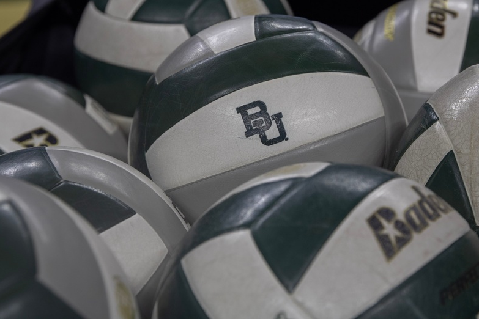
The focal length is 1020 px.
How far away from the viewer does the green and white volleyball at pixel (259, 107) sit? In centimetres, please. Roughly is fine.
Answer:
76 cm
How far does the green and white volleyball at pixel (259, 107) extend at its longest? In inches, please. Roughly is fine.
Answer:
8 in
